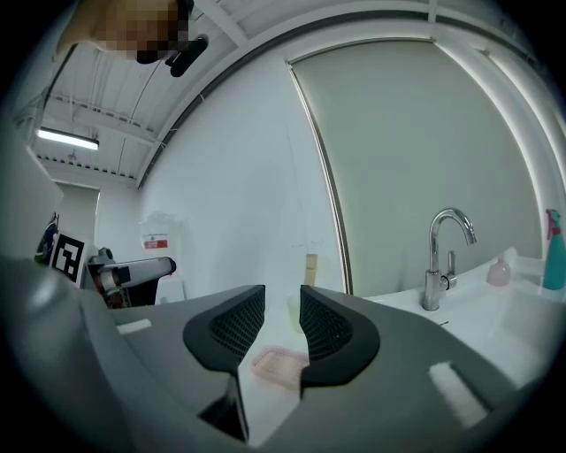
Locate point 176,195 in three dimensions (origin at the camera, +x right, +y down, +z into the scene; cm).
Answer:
(-97.1, -25.0, 99.9)

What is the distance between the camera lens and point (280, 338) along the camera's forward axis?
0.315m

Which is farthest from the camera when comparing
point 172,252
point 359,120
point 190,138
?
point 190,138

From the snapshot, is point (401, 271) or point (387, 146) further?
point (387, 146)

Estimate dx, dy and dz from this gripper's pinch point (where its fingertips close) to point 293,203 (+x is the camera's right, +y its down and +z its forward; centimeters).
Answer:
(3.9, -12.6, 37.9)

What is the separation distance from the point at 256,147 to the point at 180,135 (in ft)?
4.968

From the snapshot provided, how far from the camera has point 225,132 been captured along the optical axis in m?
0.752

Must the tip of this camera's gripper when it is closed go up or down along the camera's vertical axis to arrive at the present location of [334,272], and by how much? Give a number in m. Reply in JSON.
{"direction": "down", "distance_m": 0.102}

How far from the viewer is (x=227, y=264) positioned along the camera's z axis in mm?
611

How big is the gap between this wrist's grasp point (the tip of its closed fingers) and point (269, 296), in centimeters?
45.7

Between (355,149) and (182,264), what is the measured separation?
51.40 inches

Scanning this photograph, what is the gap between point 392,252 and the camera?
0.440 metres

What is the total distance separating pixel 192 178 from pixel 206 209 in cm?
38.2

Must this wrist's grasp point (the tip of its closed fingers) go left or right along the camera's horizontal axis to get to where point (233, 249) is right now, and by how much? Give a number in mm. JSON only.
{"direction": "left", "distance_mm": 236}

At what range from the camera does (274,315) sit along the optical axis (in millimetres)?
414

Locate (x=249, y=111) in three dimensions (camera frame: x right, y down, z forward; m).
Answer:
(-0.212, -0.685, 0.665)

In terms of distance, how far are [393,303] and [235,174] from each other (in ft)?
2.696

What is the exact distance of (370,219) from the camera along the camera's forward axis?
48.8 centimetres

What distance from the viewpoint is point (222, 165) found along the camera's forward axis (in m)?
0.707

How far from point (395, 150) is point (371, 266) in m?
0.520

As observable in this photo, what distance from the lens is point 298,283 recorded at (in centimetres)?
44.8

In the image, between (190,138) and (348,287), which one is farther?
(190,138)

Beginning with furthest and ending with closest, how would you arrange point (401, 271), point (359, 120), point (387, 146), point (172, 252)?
1. point (172, 252)
2. point (359, 120)
3. point (387, 146)
4. point (401, 271)

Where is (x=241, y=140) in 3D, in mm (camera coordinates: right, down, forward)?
(-237, -466, 656)

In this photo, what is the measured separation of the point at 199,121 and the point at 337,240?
1625 millimetres

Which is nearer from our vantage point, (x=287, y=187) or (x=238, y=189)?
(x=287, y=187)

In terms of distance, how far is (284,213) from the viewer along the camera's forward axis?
498 millimetres
